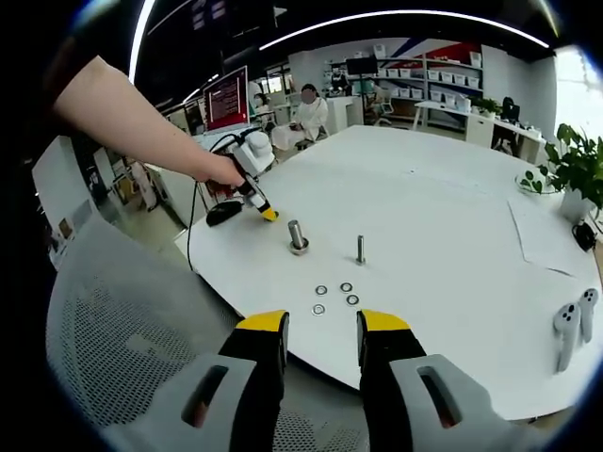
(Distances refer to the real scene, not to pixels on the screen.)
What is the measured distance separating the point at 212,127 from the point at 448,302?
1016 mm

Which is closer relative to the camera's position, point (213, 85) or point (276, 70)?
point (213, 85)

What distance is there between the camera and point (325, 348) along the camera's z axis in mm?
229

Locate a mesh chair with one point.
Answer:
[122, 347]

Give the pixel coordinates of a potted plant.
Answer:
[578, 166]

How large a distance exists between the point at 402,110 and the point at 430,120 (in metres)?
0.755

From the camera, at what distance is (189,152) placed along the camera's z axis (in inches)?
10.42

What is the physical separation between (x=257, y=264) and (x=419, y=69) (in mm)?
5498

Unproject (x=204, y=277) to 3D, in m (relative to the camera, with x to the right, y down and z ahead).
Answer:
(-0.229, 0.109, 0.358)

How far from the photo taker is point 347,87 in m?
3.844

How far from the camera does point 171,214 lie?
2.315 m

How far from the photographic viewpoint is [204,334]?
261 mm

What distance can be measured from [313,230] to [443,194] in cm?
35.9

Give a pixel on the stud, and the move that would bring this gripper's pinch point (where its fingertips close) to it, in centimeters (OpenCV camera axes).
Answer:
[298,234], offset (-4.2, -3.8, 22.4)

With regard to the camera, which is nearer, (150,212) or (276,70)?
(150,212)

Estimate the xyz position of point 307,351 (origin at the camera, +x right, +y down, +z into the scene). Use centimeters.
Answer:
(-1.1, 17.0, 22.8)

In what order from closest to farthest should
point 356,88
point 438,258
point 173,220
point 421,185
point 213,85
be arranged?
point 438,258, point 421,185, point 213,85, point 173,220, point 356,88

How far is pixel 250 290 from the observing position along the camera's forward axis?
0.322 m

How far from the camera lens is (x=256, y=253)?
1.283 feet

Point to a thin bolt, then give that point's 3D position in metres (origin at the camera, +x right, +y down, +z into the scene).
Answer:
[360,248], at (0.071, 0.037, 0.309)

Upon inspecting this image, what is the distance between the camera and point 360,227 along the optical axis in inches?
15.97
